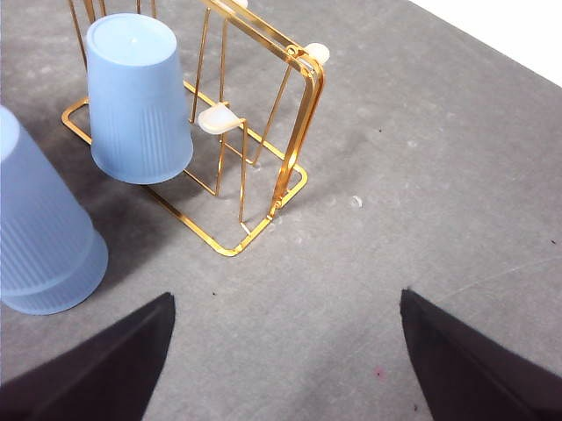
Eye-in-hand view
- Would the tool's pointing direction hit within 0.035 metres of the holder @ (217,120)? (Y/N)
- N
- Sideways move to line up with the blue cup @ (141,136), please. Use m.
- 0.107 metres left
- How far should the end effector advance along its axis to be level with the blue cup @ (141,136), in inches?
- 7.3 inches
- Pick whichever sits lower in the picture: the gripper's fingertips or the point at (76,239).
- the gripper's fingertips
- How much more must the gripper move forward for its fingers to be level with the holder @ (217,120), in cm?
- 14.5 centimetres
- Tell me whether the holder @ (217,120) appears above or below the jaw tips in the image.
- above
